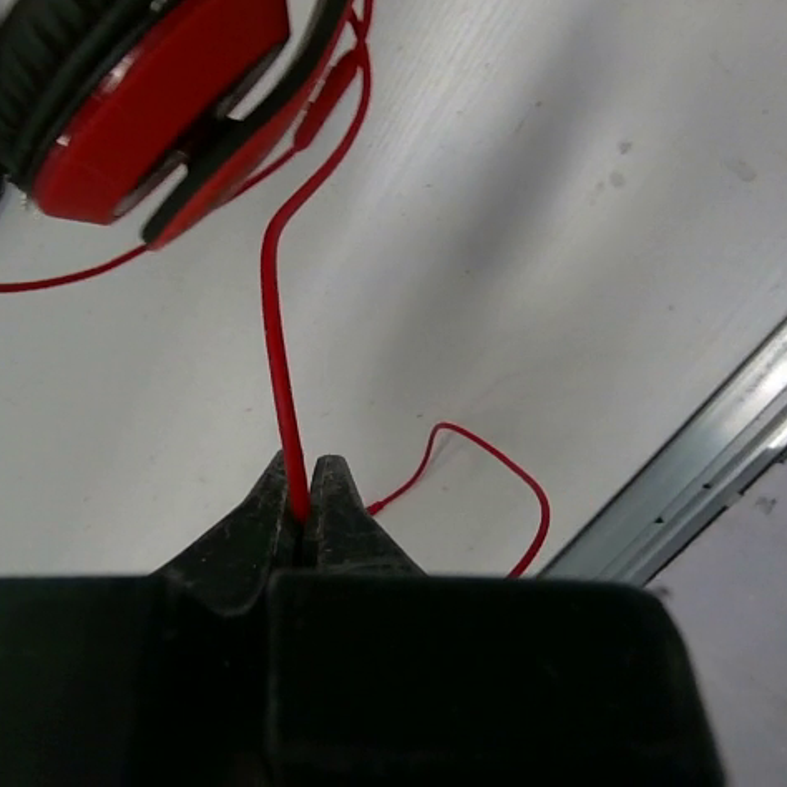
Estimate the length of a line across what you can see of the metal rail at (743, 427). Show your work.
Actual size: about 4.3 cm
Edge pixels: (711, 396), (776, 459)
Apparent size = sqrt((776 - 711)^2 + (459 - 396)^2) = 91 px
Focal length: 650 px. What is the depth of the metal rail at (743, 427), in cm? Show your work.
Depth = focal length * actual size / apparent size = 650 * 4.3 / 91 = 30.7 cm
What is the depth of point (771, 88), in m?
0.29
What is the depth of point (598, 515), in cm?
35.0
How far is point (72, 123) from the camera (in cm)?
13.2
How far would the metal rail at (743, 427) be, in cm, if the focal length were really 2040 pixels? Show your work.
Depth = focal length * actual size / apparent size = 2040 * 4.3 / 91 = 96.4 cm
